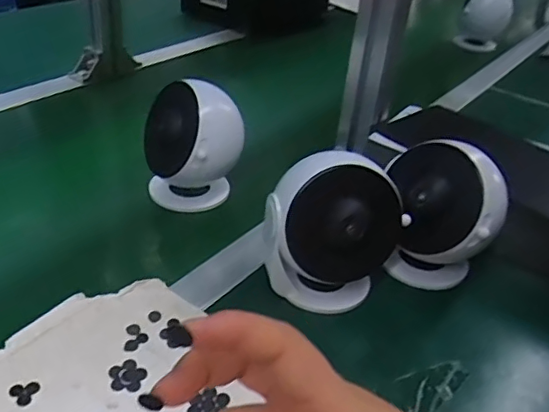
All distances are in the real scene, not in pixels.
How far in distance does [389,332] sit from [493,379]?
0.117 meters

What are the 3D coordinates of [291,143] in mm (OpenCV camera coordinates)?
(50, -183, 1648)

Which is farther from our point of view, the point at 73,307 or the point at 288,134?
the point at 288,134

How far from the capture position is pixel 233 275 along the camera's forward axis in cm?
62.5

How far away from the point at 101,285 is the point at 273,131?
2.141 feet

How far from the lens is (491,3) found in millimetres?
1179

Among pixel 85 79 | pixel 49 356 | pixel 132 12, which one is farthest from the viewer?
pixel 132 12

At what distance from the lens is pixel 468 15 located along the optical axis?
3.882ft

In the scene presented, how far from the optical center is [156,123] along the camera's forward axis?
583 mm

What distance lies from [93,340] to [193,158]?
196mm

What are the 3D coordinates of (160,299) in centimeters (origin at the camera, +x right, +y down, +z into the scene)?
(-9.4, 7.7, 46.4)

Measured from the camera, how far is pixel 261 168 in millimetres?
1718

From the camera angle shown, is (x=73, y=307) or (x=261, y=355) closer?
(x=261, y=355)

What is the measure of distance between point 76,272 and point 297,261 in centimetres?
102.7

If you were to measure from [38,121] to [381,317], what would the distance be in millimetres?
980

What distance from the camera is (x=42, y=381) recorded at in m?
0.390

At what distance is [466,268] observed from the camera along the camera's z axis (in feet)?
1.759

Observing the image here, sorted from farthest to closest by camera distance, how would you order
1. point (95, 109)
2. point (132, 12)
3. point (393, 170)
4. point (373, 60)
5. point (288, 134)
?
point (288, 134)
point (132, 12)
point (95, 109)
point (373, 60)
point (393, 170)

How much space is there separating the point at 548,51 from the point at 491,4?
0.172 m

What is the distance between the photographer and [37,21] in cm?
98.4

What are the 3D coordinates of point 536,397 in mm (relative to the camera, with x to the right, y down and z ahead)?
(196, 143, 423)

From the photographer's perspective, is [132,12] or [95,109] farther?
[132,12]

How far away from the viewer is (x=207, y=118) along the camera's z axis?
54.5 cm
